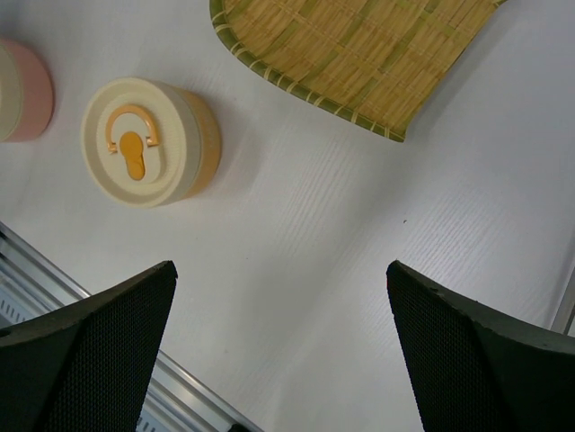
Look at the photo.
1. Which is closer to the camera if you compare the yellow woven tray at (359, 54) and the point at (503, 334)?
The point at (503, 334)
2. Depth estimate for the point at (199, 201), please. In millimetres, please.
About 375 millimetres
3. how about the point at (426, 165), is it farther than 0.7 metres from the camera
No
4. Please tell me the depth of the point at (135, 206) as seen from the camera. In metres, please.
About 0.320 metres
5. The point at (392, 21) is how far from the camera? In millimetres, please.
About 274 millimetres
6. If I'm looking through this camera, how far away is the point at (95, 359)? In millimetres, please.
About 87 millimetres
